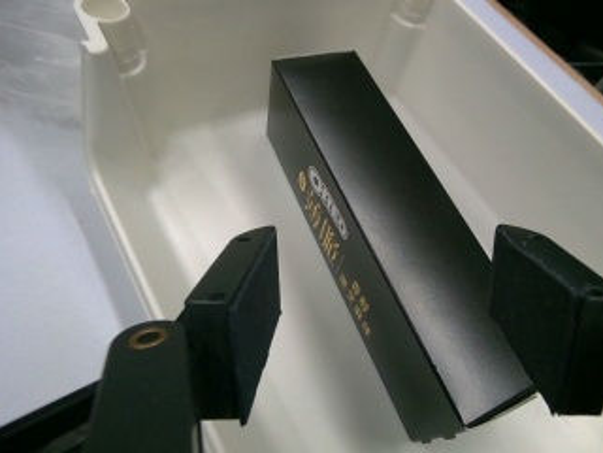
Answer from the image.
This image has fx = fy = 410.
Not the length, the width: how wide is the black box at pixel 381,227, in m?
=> roughly 0.068 meters
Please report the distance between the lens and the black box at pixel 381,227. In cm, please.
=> 17.0 centimeters, roughly.
